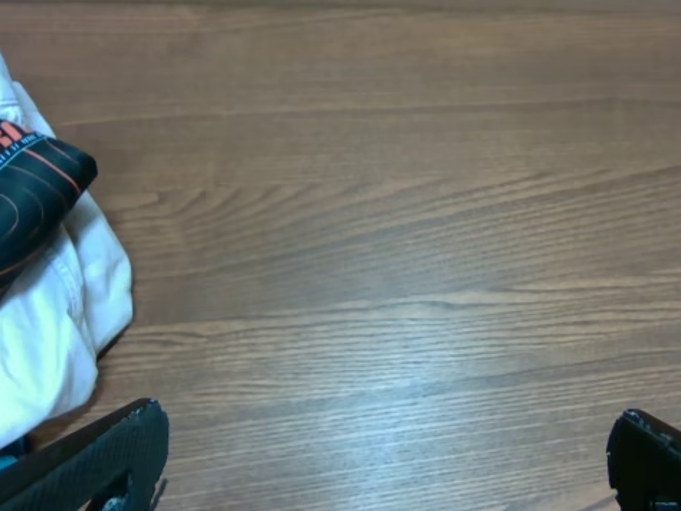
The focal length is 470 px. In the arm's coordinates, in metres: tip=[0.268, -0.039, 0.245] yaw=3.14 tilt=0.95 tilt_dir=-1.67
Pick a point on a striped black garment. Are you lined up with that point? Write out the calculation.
Striped black garment: at (10, 177)
Spot straight below the gripper: (336, 484)
Offset right in the image ≈ -0.207 m
Offset up in the image ≈ 0.157 m
Image right, in the arm's axes = (cos(yaw), sin(yaw)) = (cos(3.14), sin(3.14)) = (-1.000, 0.002)
Image up, in the arm's axes = (-sin(yaw), cos(yaw)) = (-0.002, -1.000)
Move = offset right × image right + offset up × image up = -0.207 × (-1.000, 0.002) + 0.157 × (-0.002, -1.000) = (0.207, -0.157) m
Target = tip + move = (0.268, -0.039) + (0.207, -0.157) = (0.475, -0.196) m
Length of the move = √(0.207² + (-0.157)²) = 0.260 m
Lined up (within 0.02 m)? 0.260 ≥ 0.02, so no
